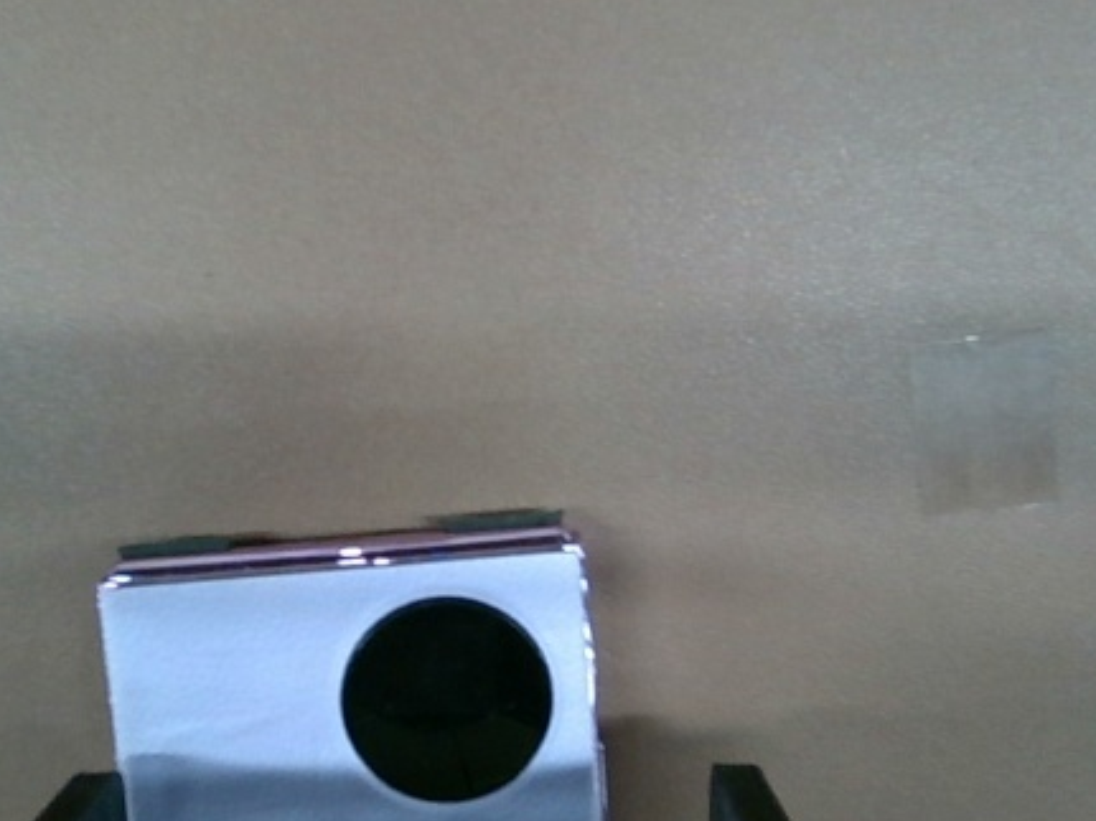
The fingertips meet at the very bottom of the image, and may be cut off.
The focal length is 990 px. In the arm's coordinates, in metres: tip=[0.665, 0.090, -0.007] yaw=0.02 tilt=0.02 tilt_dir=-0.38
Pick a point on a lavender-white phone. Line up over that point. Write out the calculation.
Lavender-white phone: at (357, 796)
Spot straight below the gripper: (424, 787)
Gap right in the image ≈ -0.010 m
Gap up in the image ≈ 0.004 m
Image right, in the arm's axes = (cos(yaw), sin(yaw)) = (cos(0.02), sin(0.02)) = (1.000, 0.020)
Image up, in the arm's axes = (-sin(yaw), cos(yaw)) = (-0.020, 1.000)
Move = gap right × image right + gap up × image up = -0.010 × (1.000, 0.020) + 0.004 × (-0.020, 1.000) = (-0.010, 0.004) m
Goal = tip + move = (0.665, 0.090) + (-0.010, 0.004) = (0.655, 0.094) m
Distance to move = √((-0.010)² + 0.004²) = 0.011 m
Lined up already (within 0.02 m)? 0.011 < 0.02, so yes
